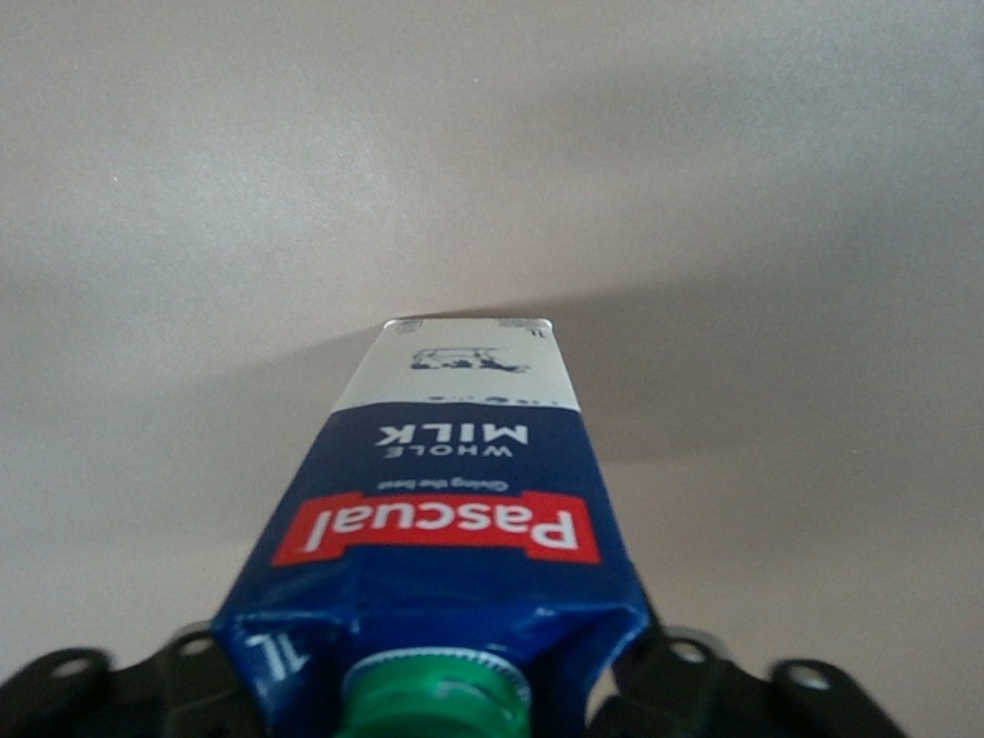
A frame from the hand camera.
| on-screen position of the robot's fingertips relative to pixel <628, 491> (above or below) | below |
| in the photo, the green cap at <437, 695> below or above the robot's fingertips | below |
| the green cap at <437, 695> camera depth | 91 mm |
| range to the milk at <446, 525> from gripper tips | 64 mm |
